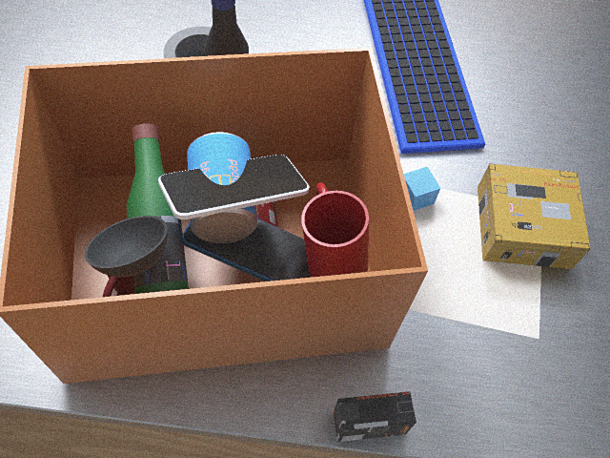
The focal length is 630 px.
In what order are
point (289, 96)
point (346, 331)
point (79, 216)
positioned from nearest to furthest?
1. point (346, 331)
2. point (289, 96)
3. point (79, 216)

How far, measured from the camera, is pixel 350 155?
923 millimetres

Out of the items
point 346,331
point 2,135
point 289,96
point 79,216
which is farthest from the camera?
point 2,135

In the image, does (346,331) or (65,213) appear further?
(65,213)

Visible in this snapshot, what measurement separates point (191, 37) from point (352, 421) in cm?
63.6

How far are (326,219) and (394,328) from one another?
15.2cm

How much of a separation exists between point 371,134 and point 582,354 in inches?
15.44

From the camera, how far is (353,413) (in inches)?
27.47

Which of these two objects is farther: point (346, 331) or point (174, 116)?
point (174, 116)

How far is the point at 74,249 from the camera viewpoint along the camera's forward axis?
2.770 ft

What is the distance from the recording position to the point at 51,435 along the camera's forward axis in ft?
4.708

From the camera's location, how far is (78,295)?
81.2cm

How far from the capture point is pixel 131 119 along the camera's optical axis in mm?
808

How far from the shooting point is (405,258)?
672mm

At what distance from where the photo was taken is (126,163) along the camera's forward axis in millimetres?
885

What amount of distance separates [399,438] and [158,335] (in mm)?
309

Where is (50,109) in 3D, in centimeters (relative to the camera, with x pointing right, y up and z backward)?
(-31.0, 14.6, -77.3)

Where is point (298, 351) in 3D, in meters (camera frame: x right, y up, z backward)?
(-0.008, -0.149, -0.769)

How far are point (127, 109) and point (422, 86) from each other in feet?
1.539

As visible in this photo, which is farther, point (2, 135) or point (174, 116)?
point (2, 135)

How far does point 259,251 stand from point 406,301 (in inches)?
7.18

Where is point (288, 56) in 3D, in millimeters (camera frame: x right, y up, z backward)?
(-20, 203, -749)

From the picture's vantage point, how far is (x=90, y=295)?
32.00 inches
